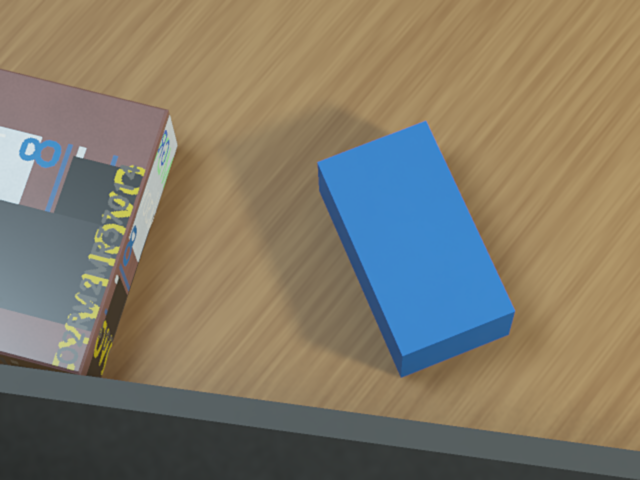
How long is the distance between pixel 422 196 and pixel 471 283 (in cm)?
3.2

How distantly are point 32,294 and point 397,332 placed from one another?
0.358 feet

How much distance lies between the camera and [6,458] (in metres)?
0.495

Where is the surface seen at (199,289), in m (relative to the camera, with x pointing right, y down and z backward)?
(-0.038, 0.016, -0.555)

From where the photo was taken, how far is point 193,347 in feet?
1.801

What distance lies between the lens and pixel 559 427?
53.8 centimetres

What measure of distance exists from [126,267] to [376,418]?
0.488 feet

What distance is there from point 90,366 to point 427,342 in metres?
0.101

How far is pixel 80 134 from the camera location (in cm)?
54.2

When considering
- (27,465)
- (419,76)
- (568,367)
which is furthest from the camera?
(419,76)

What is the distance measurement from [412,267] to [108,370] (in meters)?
0.100

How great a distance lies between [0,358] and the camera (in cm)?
52.5

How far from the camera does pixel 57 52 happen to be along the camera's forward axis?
58.5cm

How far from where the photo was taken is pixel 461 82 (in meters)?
0.578

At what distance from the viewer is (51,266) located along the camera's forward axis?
0.527m

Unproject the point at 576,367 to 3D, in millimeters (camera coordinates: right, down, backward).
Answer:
(79, 39, -544)

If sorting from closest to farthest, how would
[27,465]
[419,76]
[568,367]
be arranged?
[27,465]
[568,367]
[419,76]

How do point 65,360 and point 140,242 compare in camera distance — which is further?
point 140,242

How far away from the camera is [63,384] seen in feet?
1.382

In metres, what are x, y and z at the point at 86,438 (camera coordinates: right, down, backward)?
(-0.060, 0.051, -0.456)

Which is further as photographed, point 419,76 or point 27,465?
point 419,76

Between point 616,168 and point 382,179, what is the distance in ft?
0.264
